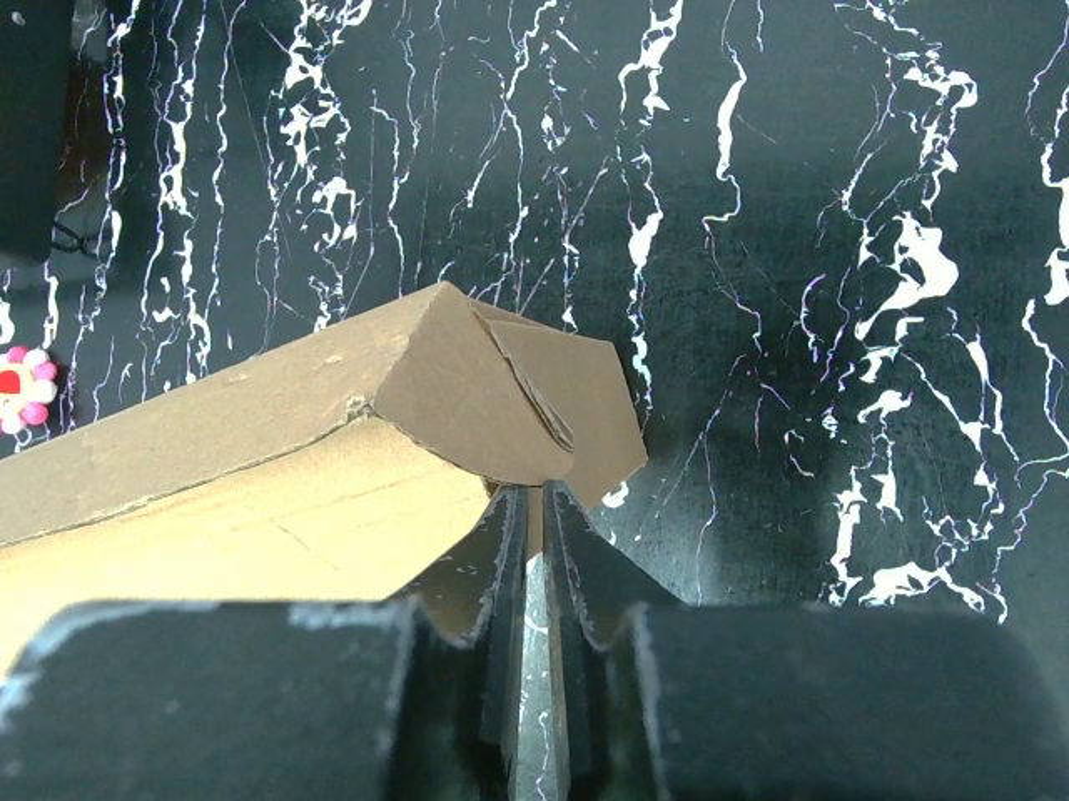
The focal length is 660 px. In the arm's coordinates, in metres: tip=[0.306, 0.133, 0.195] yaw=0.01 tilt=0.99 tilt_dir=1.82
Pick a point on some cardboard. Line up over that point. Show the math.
Cardboard: pixel (364, 408)
Where the gripper would land: (666, 475)
Offset right in the picture ~ -0.019 m
Offset up in the picture ~ 0.017 m
Picture right, in the arm's axes = (cos(yaw), sin(yaw)) = (cos(0.01), sin(0.01)) = (1.000, 0.010)
Picture up, in the arm's axes = (-sin(yaw), cos(yaw)) = (-0.010, 1.000)
Move = offset right * picture right + offset up * picture up = -0.019 * (1.000, 0.010) + 0.017 * (-0.010, 1.000) = (-0.019, 0.017) m
Goal = tip + move = (0.306, 0.133) + (-0.019, 0.017) = (0.287, 0.150) m
Distance to move = sqrt((-0.019)**2 + 0.017**2) = 0.025 m
Already lined up (within 0.02 m)? 0.025 >= 0.02, so no
